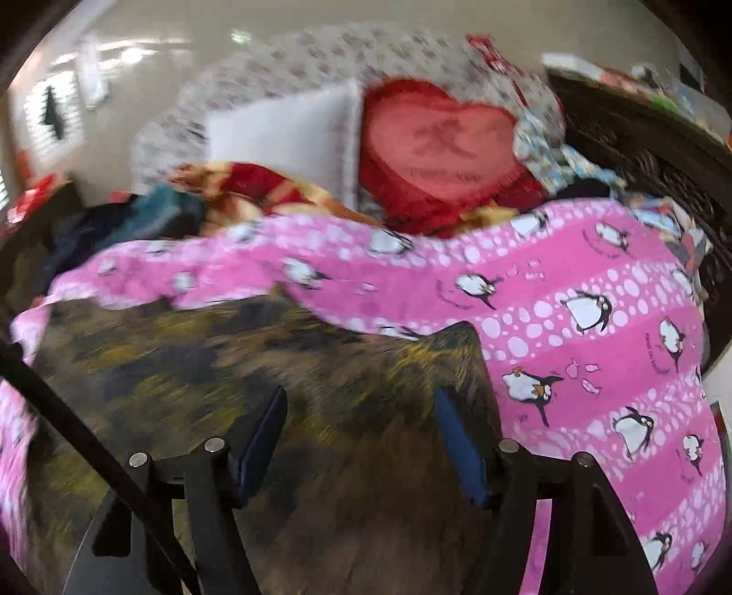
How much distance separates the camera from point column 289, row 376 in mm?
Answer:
163 mm
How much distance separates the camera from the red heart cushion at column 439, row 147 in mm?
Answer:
455 mm
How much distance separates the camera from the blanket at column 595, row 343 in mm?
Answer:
185 mm
